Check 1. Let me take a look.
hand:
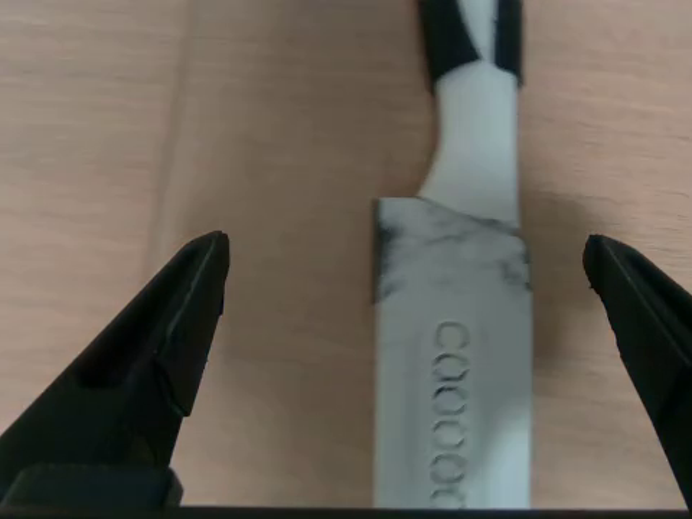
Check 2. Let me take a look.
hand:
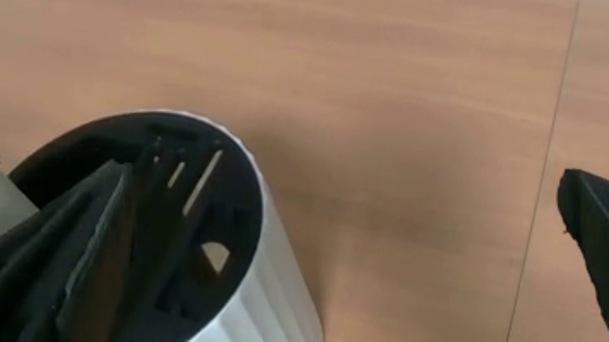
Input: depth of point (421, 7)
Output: 65.0 centimeters
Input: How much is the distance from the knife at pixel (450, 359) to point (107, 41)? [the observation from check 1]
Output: 17.5 centimeters
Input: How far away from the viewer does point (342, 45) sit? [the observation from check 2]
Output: 64.3 centimeters
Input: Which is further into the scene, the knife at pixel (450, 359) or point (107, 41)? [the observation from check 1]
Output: point (107, 41)
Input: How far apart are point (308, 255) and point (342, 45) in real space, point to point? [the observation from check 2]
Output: 27.1 centimeters
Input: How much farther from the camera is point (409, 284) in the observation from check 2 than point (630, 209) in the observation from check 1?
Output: 28.8 centimeters
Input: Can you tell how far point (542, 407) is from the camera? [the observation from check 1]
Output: 16.0 centimeters
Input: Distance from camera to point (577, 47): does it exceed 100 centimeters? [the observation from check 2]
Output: no
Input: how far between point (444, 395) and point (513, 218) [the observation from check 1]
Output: 6.3 centimeters
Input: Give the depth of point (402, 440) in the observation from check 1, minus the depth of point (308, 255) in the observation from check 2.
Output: -33.6 centimeters
